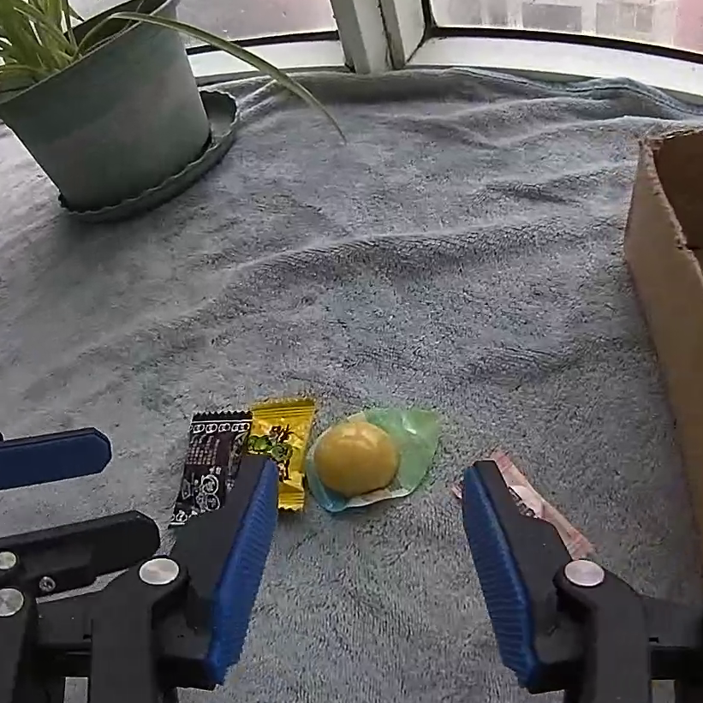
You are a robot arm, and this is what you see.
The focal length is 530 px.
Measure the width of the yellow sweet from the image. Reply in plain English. Just about 2.9 cm.
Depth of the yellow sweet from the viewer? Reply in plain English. Looks like 17.1 cm.
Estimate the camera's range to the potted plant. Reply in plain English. It's 24.9 cm away.
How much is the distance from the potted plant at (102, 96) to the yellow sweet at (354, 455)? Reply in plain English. It's about 24.0 cm.
